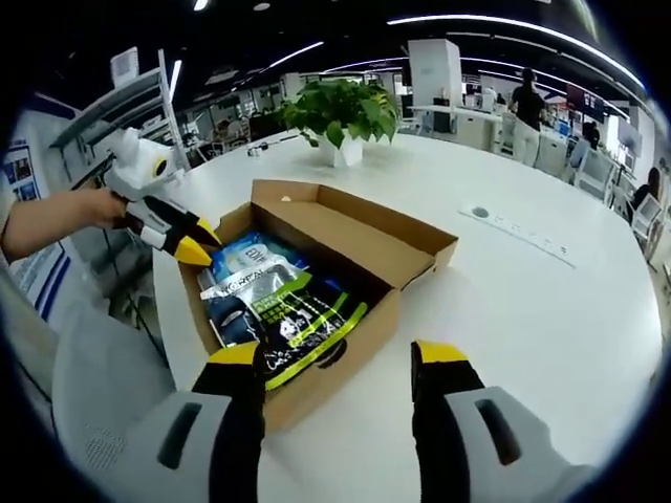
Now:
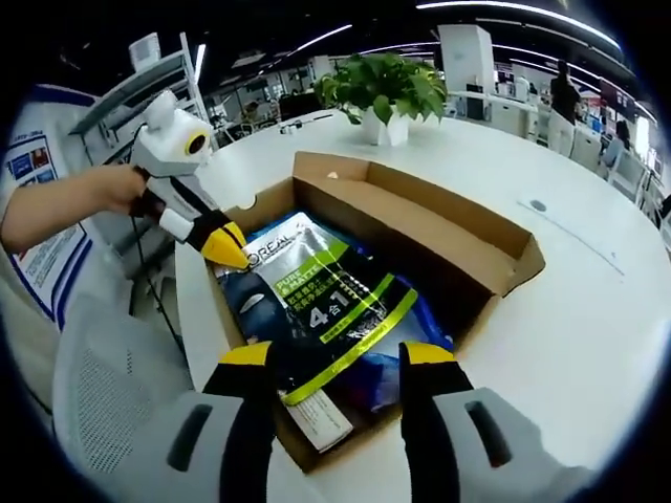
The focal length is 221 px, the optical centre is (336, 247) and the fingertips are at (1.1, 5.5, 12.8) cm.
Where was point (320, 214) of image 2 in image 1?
[274, 233]
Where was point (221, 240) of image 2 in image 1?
[189, 246]
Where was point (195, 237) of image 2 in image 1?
[168, 247]
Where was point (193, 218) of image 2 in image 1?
[165, 231]
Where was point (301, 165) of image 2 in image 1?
[258, 191]
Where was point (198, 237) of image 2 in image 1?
[171, 247]
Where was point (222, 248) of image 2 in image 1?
[190, 253]
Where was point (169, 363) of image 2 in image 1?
[153, 365]
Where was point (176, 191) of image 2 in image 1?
[151, 209]
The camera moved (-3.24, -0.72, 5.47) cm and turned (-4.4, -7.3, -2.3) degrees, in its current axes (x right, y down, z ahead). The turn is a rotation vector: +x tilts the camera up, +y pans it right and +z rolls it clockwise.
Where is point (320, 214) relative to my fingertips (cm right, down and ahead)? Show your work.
Match in image 1: (274, 233)
Lens distortion: too large to triangulate
Depth by eye ≈ 28.6 cm
Right of the camera = (x − centre x) × depth / focal length = (320 − 336) × 28.6 / 221 = -2.1 cm
Down from the camera = (y − centre y) × depth / focal length = (214 − 247) × 28.6 / 221 = -4.3 cm
From the fingertips = (right, down, depth) − fingertips = (-2.1, -4.3, 28.6) − (1.1, 5.5, 12.8) = (-3.2, -9.8, 15.8) cm
Would the fingertips close on that exact spot? no
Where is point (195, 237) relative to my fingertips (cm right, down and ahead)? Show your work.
Match in image 1: (168, 247)
Lens distortion: too large to triangulate
Depth by eye ≈ 17.3 cm
Right of the camera ≈ -12.9 cm
Down from the camera ≈ -1.0 cm
From the fingertips = (right, down, depth) − fingertips = (-12.9, -1.0, 17.3) − (1.1, 5.5, 12.8) = (-14.0, -6.5, 4.5) cm
Would the fingertips close on that exact spot? no
